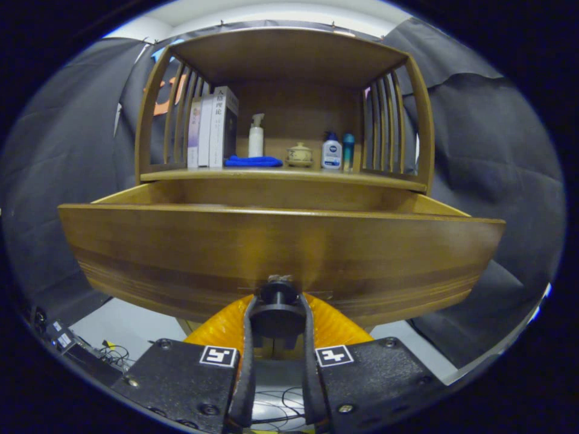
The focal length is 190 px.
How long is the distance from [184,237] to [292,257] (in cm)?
7.8

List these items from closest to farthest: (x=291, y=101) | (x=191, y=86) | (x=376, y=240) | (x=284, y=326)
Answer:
1. (x=284, y=326)
2. (x=376, y=240)
3. (x=191, y=86)
4. (x=291, y=101)

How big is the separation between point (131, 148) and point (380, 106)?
126.2 centimetres

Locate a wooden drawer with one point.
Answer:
(275, 247)

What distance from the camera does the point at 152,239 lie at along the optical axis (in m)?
0.123

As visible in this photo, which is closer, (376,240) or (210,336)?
(210,336)

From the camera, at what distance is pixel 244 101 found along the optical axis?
1.788ft

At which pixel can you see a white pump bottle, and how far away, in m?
[256,137], 0.552 m

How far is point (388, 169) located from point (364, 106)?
0.284 m

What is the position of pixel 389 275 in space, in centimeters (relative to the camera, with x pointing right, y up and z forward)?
(8.4, -5.5, 13.9)

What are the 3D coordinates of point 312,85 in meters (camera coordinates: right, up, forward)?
(0.083, 0.513, 0.506)

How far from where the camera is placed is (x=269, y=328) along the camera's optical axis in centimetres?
9.7

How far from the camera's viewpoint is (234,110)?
1.676ft

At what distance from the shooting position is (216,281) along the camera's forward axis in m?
0.135

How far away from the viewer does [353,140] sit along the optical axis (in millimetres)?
577

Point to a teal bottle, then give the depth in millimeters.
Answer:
(349, 150), 589 millimeters

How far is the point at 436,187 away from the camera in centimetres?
69.4

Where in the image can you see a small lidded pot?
(300, 155)

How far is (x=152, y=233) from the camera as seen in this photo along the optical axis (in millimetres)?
121

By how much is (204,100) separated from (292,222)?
540 millimetres

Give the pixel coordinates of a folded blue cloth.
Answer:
(253,161)

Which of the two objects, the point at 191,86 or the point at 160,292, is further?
the point at 191,86
